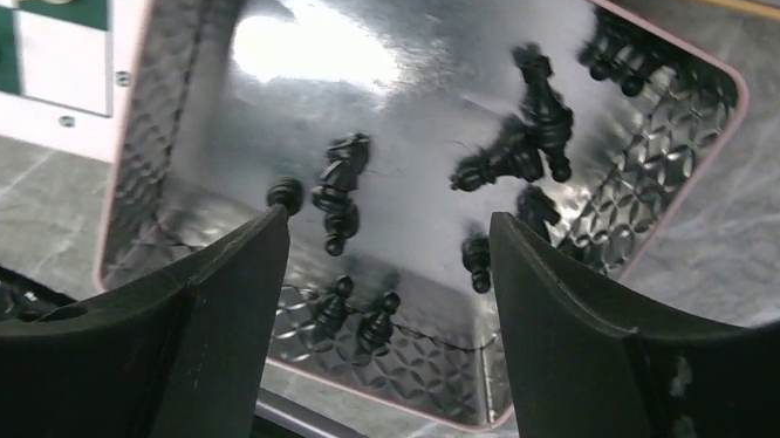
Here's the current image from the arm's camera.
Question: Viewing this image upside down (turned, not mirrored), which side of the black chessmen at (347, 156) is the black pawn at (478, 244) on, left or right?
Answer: left

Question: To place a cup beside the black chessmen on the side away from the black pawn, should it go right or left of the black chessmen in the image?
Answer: left

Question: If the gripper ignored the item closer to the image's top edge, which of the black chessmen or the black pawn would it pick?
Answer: the black pawn

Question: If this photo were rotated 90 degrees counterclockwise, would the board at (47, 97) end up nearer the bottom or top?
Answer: bottom

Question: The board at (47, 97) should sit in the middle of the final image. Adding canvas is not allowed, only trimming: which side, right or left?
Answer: right

